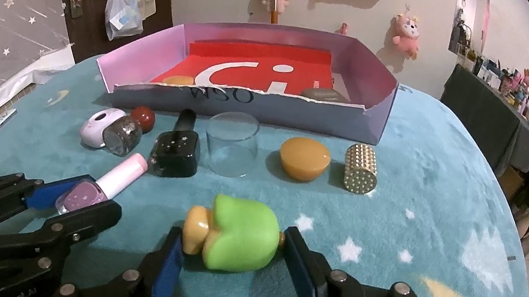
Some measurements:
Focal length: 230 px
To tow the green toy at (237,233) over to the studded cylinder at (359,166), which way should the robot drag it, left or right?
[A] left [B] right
B

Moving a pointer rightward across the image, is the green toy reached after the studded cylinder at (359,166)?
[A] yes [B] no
B

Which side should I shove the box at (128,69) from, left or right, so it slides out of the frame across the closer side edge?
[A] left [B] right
B

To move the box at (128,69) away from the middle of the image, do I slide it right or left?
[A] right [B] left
B

